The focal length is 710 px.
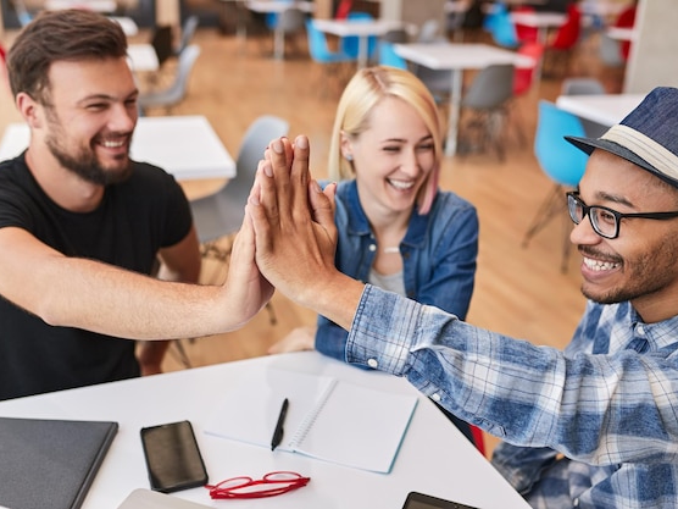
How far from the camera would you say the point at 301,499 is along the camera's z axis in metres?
1.28

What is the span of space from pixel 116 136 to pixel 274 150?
97cm

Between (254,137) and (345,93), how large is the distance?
1.61 meters

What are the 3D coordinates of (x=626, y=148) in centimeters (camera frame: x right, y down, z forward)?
(52, -19, 131)

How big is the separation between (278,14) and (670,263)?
11.2 meters

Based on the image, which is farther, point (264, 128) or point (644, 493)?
point (264, 128)

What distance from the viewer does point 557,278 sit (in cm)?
439

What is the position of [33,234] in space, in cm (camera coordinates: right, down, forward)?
(-73, -5, 170)

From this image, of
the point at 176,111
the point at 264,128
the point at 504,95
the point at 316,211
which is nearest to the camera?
the point at 316,211

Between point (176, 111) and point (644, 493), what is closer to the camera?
point (644, 493)

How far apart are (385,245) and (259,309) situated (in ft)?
2.59

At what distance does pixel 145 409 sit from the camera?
152cm

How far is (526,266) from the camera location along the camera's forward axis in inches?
179

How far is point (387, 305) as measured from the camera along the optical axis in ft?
3.72

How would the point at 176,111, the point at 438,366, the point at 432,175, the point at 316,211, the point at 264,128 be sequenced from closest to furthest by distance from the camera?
the point at 438,366
the point at 316,211
the point at 432,175
the point at 264,128
the point at 176,111

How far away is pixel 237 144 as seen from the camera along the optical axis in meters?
6.89

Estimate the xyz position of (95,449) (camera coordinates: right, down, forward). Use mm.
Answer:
(-462, 371, 1351)

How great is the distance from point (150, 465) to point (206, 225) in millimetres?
2243

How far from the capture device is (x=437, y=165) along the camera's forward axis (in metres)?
2.04

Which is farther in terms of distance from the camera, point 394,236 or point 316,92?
point 316,92

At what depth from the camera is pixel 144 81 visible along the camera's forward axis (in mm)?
9819

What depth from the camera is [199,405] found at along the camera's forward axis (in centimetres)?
154

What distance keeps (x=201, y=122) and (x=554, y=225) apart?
9.04 feet
